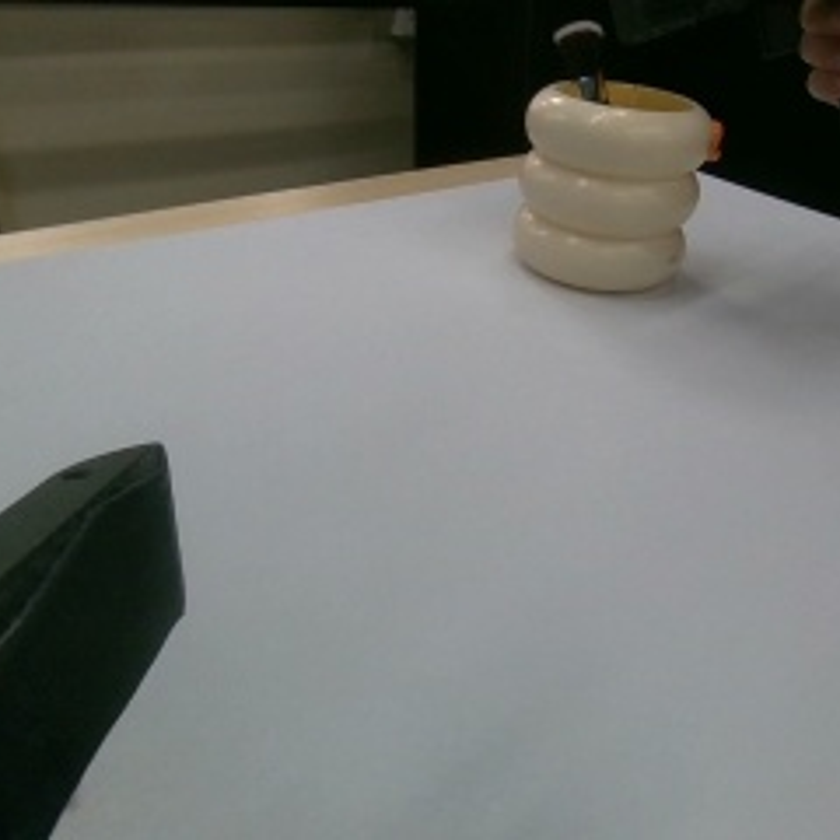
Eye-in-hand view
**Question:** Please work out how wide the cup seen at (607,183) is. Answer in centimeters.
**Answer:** 9.8 centimeters wide.

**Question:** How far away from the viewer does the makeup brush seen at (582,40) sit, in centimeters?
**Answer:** About 42.1 centimeters.

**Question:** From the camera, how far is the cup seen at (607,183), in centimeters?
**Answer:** It's about 39.7 centimeters away.

